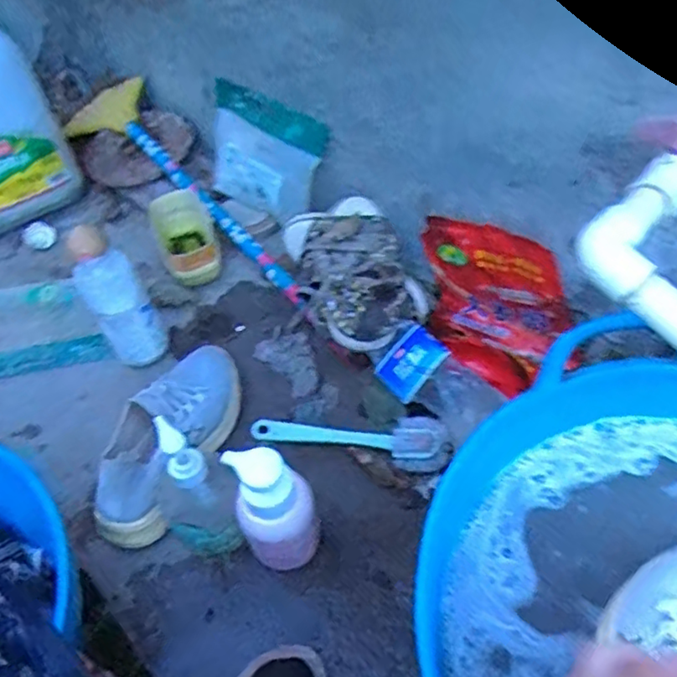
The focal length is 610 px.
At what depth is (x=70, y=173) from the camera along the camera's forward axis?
0.97 metres

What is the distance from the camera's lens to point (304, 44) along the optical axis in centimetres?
75.5

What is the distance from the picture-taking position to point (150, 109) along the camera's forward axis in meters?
1.09

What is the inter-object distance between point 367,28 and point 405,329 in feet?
1.06

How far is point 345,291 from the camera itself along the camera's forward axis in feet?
2.17

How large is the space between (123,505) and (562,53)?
1.844 ft

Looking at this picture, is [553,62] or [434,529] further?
[553,62]

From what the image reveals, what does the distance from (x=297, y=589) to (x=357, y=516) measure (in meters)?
0.09

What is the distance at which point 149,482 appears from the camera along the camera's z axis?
0.59 meters

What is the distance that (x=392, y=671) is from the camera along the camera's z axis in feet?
1.74

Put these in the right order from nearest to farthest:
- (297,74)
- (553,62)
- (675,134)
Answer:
1. (675,134)
2. (553,62)
3. (297,74)

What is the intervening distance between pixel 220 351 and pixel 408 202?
0.29 m

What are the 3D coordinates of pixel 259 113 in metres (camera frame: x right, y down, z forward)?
(-0.110, -0.312, 0.854)

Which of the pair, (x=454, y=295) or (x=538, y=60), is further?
(x=454, y=295)

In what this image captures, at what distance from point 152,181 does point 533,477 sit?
78.6 cm

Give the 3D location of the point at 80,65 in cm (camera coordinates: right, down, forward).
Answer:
(-56.9, -60.2, 135.8)

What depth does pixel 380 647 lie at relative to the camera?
541 millimetres

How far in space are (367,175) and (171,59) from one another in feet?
1.55

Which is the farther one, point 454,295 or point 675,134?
point 454,295

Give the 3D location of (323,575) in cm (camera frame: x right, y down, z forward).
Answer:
(-1.4, 22.5, 58.5)

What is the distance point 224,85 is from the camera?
908 millimetres

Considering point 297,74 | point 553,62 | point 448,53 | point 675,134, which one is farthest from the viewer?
point 297,74

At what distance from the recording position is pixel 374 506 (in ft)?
2.04
